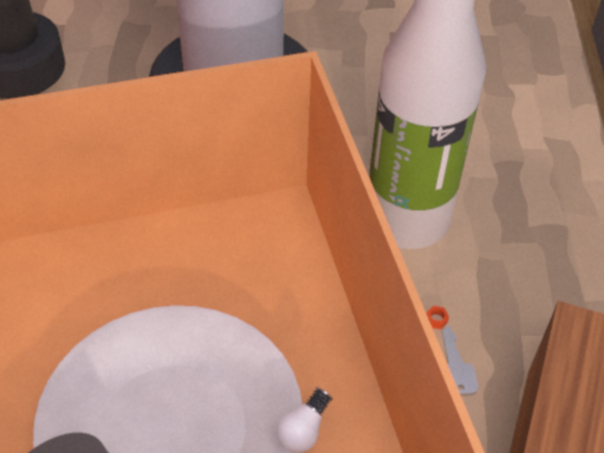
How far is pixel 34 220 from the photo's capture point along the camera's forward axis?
0.605m

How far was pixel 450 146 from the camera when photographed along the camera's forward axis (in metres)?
0.546

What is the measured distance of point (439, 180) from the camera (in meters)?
0.568

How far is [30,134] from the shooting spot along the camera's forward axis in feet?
1.797

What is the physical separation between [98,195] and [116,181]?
0.055 feet

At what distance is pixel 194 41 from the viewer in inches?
24.38

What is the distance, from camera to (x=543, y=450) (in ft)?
1.457

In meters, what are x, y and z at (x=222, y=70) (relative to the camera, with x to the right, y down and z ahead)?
(-0.047, -0.093, 0.549)

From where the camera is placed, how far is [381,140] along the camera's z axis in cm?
56.2

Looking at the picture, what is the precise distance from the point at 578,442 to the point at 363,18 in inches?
17.33

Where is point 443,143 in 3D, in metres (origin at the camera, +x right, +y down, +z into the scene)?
(0.084, -0.049, 0.542)

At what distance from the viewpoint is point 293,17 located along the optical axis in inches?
30.47

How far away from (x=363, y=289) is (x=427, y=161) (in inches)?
3.41

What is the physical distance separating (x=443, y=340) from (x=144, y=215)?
8.62 inches

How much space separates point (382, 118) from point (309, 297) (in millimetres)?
124

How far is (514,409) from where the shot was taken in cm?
54.3

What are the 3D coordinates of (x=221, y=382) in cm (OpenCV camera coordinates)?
(-4.8, 9.3, 54.3)
